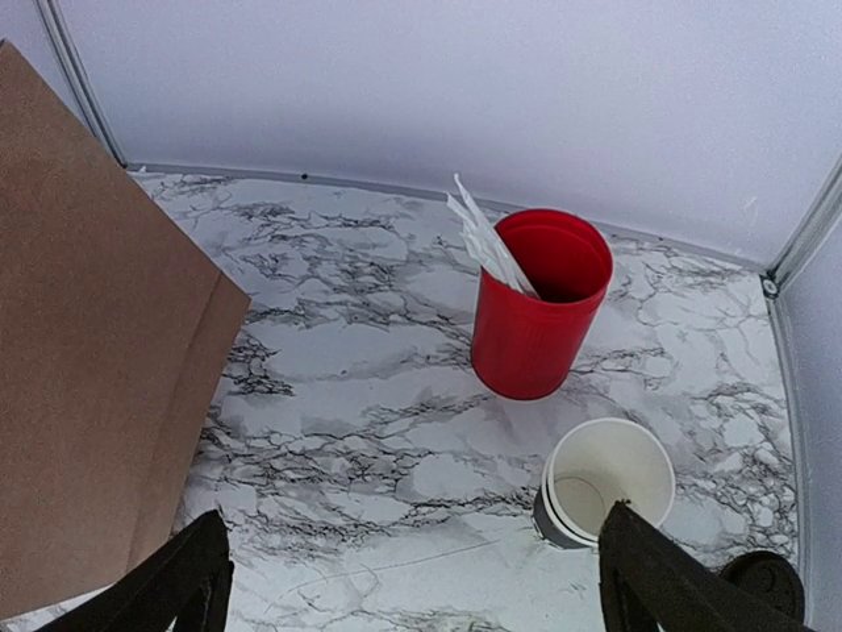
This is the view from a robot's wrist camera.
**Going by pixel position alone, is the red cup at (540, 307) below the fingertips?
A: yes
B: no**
B

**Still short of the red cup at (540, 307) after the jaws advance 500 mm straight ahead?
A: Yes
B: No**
B

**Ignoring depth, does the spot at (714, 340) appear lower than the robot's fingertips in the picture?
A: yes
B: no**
B

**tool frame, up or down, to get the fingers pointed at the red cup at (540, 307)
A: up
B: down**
B

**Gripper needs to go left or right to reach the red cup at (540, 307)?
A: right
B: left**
A

